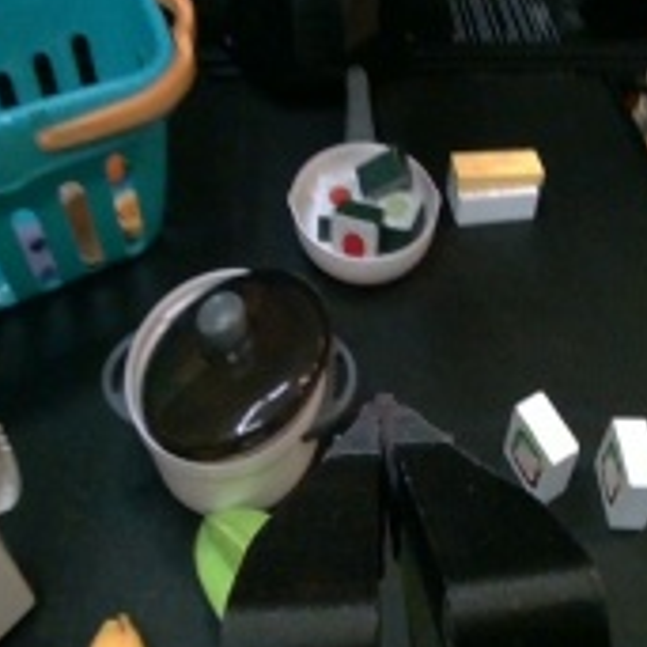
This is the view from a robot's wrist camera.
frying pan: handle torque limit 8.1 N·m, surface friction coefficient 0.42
Camera-to-pixel x=145, y=88 range? [inches] Tell me briefly. Answer: About 15.2 in from the camera.
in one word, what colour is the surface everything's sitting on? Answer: black
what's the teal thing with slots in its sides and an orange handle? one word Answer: basket
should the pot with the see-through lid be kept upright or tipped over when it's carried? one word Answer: upright
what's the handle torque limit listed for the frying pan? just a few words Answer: 8.1 N·m
What depth would a depth sensor at the camera report for the black lidded metal pot at x=232, y=361? [inches] Tell me briefly. Answer: That's 12.6 in.
